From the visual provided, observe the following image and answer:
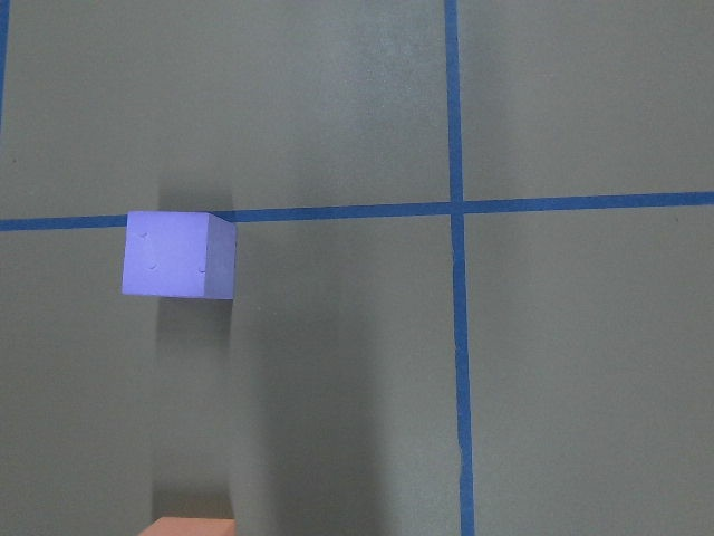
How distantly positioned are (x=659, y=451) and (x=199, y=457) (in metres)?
0.347

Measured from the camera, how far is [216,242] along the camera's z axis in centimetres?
38.0

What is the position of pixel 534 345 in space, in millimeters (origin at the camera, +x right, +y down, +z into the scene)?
(135, 60, 390)

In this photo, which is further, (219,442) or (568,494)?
(219,442)

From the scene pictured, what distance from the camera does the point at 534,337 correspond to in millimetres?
390

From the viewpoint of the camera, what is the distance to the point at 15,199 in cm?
44.3

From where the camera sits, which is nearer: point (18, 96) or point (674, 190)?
point (674, 190)

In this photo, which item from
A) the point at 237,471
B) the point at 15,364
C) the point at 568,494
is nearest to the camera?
the point at 568,494

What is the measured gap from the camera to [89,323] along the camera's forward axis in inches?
16.74

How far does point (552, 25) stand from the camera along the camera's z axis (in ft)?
1.355

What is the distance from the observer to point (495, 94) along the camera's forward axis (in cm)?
41.2

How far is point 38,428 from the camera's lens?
1.379 ft

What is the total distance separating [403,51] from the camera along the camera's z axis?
423mm

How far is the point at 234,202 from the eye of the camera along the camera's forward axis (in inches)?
16.68

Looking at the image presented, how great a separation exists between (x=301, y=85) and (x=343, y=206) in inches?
4.27

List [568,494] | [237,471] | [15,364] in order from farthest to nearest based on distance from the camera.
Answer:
1. [15,364]
2. [237,471]
3. [568,494]

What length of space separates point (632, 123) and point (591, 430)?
0.237 metres

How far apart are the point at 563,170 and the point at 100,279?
38.5 centimetres

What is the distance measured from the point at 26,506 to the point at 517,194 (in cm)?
46.7

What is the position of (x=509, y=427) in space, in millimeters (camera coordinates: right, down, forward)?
(114, 121, 386)

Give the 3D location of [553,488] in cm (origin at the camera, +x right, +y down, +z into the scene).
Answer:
(14.5, 16.4, 37.8)

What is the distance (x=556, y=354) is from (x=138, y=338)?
1.081ft

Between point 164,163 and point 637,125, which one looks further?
point 164,163
